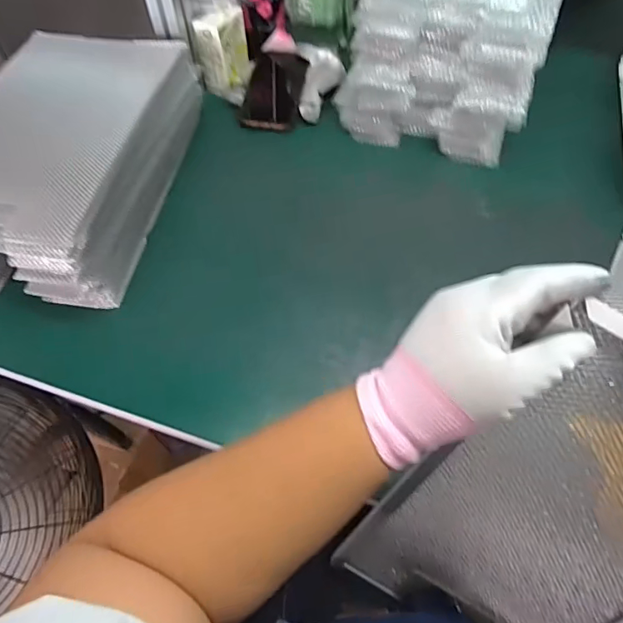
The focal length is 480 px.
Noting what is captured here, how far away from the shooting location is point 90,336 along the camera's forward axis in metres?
0.527

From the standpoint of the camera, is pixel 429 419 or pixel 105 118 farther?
pixel 105 118

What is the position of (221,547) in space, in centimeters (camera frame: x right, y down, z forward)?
(-4.9, 12.8, 26.8)

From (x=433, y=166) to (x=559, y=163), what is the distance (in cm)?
16.3

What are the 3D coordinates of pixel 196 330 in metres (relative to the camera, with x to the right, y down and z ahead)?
(-0.132, 0.020, 0.549)

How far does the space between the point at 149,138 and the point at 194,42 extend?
0.210m

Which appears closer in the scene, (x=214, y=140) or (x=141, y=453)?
(x=214, y=140)

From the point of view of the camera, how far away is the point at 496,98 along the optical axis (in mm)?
532

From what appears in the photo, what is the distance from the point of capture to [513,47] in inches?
19.22

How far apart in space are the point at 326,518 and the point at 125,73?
0.632 m

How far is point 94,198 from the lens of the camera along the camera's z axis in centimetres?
46.3

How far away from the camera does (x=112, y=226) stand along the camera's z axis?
49.8 cm

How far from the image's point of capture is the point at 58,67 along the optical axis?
1.898ft

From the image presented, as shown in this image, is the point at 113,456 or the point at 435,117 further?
the point at 113,456

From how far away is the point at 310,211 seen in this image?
0.604m

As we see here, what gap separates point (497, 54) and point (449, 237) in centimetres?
20.5

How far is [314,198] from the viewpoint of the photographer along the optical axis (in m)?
0.610

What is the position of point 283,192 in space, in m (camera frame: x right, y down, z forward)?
(-0.036, -0.155, 0.609)

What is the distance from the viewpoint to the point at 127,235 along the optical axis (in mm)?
529

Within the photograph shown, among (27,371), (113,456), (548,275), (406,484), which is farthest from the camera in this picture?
(113,456)

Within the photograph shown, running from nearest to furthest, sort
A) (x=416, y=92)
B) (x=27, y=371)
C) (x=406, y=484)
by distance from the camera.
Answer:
(x=406, y=484)
(x=27, y=371)
(x=416, y=92)

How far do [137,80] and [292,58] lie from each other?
0.782 ft

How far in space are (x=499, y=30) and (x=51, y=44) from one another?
1.729 ft
